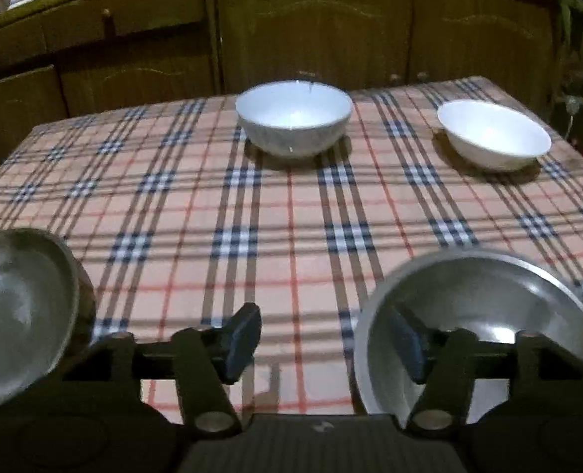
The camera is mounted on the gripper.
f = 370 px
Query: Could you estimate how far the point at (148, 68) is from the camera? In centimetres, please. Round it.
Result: 66 centimetres or so.
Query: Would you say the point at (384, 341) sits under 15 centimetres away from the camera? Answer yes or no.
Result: No
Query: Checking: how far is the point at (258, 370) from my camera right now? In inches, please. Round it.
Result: 9 inches.
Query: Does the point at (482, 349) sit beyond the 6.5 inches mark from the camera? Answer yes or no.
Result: No
